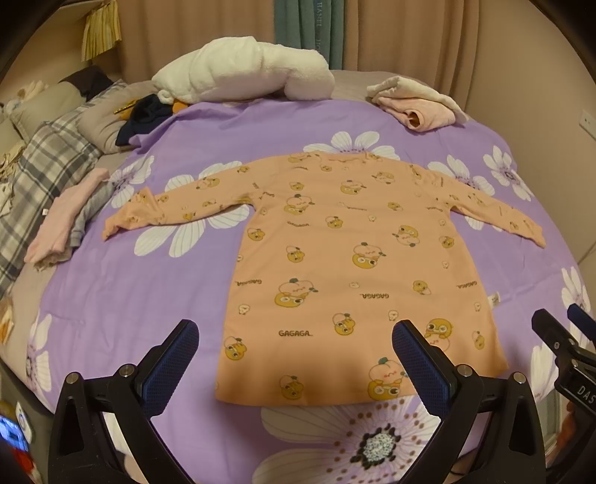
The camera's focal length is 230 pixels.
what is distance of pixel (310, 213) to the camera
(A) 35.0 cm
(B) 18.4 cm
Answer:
(A) 35.0 cm
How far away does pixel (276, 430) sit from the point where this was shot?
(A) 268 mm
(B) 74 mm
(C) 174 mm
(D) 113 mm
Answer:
(C) 174 mm
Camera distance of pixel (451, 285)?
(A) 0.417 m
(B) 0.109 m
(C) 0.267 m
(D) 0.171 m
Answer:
(C) 0.267 m
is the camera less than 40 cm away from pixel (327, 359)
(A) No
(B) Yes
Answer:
(B) Yes
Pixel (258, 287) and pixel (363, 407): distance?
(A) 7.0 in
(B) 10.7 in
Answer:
(A) 7.0 in
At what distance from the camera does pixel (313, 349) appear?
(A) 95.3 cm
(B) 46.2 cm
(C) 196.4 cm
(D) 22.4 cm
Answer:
(D) 22.4 cm
